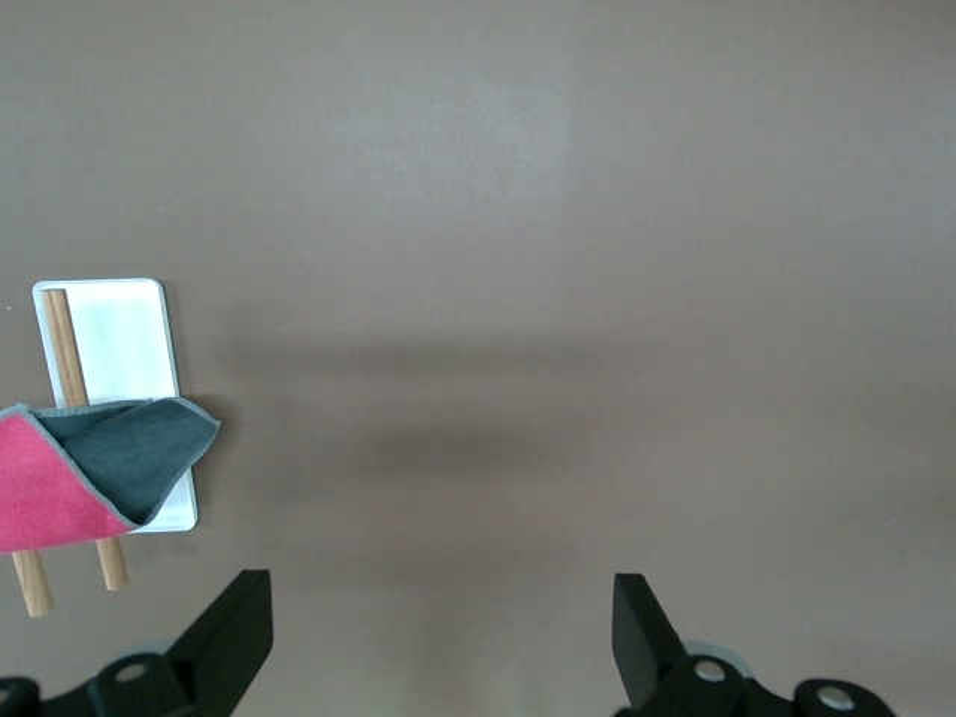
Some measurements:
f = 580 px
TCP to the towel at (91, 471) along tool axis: 25.2 centimetres
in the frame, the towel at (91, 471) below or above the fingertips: above
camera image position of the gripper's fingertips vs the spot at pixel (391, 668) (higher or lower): higher
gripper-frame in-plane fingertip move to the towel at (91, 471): left: 27.6 centimetres; down: 3.8 centimetres
